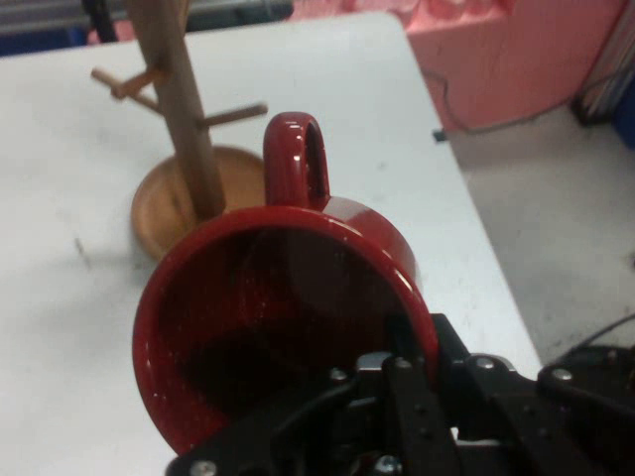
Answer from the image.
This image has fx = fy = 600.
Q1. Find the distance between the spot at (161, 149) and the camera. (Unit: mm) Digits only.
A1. 629

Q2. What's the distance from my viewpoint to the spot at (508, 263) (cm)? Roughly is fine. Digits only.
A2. 123

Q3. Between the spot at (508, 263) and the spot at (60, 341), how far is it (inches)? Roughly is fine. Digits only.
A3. 37

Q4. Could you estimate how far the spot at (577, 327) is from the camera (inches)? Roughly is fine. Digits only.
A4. 46

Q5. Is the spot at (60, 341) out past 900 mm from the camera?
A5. No.

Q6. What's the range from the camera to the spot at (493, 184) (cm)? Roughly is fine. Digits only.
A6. 133

